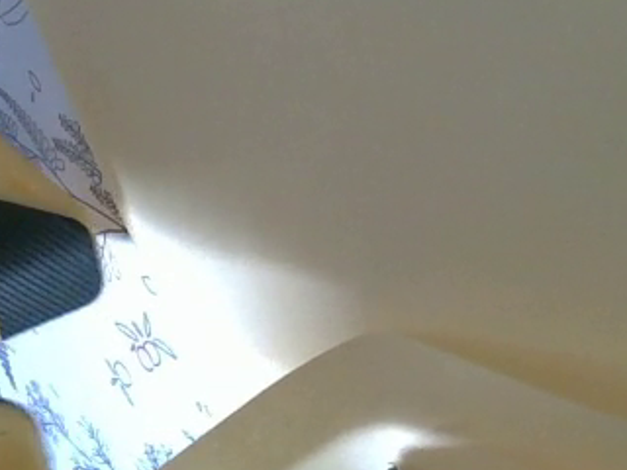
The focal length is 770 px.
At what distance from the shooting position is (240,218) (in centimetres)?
10.4

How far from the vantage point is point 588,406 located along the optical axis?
2.89 inches

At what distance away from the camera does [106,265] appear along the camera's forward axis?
0.458ft

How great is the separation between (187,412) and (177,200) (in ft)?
0.141

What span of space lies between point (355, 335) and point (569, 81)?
4.2 cm

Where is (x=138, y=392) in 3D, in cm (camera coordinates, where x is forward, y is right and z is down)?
(14.8, -3.4, 3.1)

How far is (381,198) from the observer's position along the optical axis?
8.4cm

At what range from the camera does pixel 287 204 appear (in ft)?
0.314

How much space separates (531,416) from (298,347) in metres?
0.035

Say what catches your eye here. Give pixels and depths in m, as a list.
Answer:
- paper (394,49): 0.076 m

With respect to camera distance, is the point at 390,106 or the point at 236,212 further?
the point at 236,212

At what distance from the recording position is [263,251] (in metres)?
0.103

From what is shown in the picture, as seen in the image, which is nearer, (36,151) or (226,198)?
(226,198)

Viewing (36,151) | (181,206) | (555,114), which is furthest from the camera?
(36,151)

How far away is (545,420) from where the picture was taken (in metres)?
0.077

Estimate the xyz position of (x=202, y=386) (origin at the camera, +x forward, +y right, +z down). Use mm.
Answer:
(128, -19, 26)

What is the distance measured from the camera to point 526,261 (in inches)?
2.89
